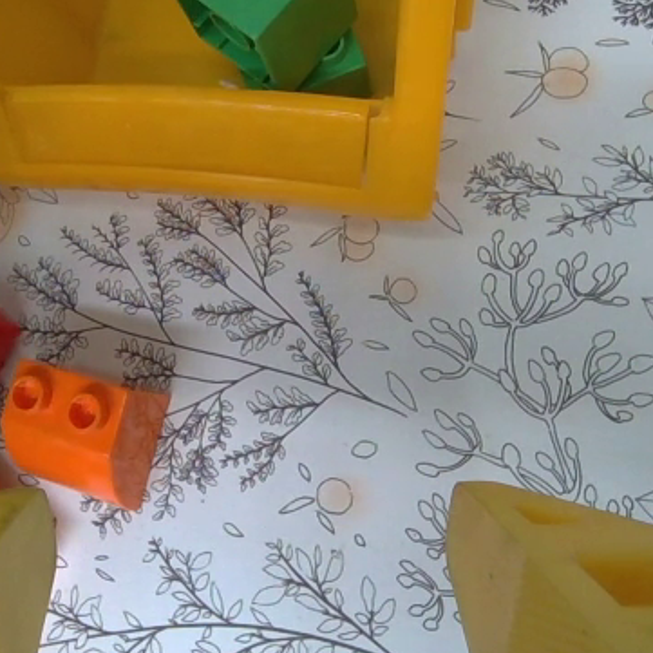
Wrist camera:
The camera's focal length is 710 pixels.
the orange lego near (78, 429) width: 4.1 centimetres
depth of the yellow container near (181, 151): 16.9 centimetres
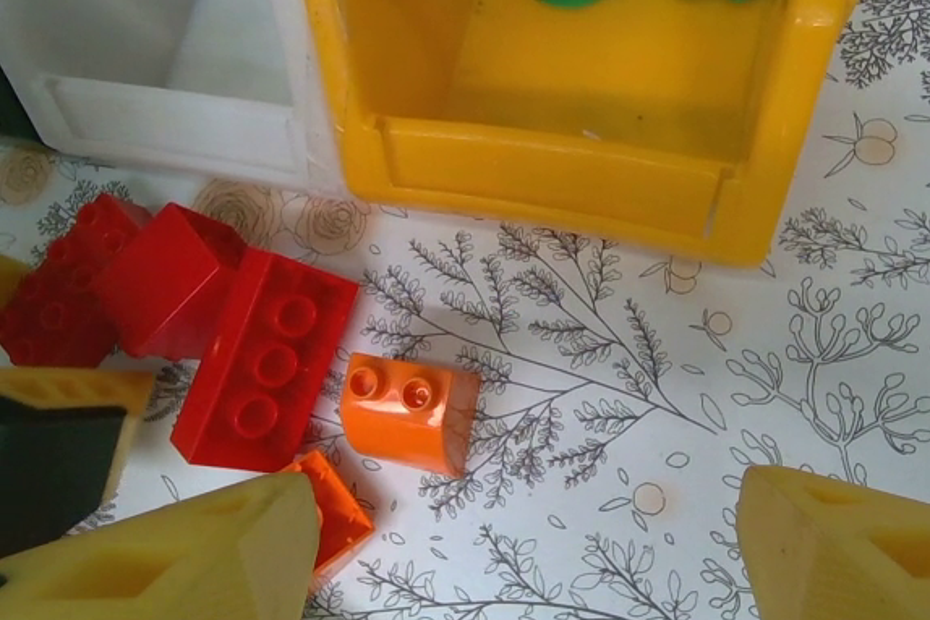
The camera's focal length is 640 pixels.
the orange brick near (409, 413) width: 3.9 centimetres
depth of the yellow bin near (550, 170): 16.6 centimetres
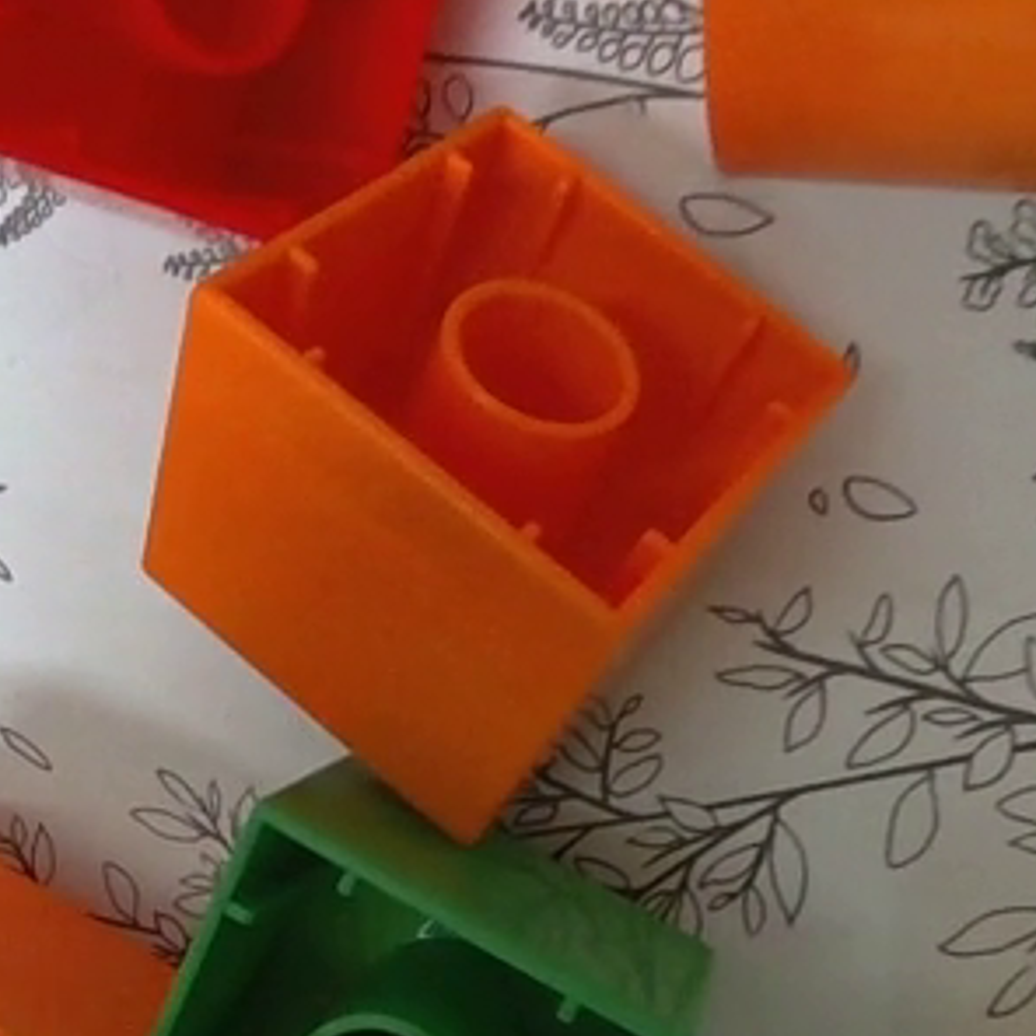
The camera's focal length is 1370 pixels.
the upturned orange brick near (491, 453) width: 3.2 centimetres
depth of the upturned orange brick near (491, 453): 8.3 centimetres
